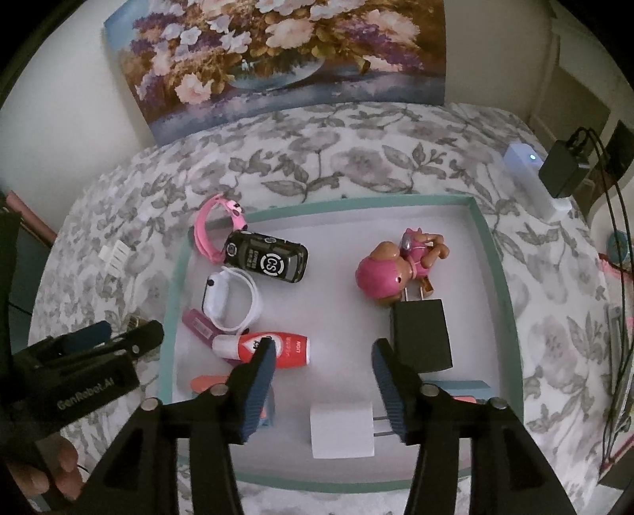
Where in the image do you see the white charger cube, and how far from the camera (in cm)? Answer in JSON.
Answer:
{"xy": [340, 430], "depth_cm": 13.6}

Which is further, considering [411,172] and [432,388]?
[411,172]

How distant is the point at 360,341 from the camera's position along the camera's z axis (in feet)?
0.602

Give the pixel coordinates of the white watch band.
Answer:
(248, 304)

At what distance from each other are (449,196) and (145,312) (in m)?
0.348

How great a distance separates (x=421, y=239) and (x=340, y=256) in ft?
0.236

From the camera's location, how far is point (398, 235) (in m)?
0.213

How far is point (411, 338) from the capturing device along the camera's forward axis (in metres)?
0.151

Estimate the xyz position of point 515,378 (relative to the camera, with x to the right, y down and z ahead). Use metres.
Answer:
(0.149, 0.076, 0.131)

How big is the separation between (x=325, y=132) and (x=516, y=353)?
33.8 cm

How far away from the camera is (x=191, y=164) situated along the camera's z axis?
329 mm

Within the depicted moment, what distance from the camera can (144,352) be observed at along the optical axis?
120 millimetres

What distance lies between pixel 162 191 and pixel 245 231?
24.9 cm

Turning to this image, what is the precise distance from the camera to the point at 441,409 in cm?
6.2

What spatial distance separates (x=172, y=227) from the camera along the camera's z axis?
275mm

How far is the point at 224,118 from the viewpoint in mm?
361

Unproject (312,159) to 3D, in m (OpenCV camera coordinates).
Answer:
(-0.011, -0.149, 0.276)

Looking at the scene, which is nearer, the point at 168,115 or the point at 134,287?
the point at 134,287

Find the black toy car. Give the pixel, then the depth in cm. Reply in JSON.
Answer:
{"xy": [267, 258], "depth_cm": 18.4}

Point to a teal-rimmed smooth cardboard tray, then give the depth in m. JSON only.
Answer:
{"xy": [491, 253], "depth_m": 0.171}

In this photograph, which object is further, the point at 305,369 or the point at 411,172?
the point at 411,172
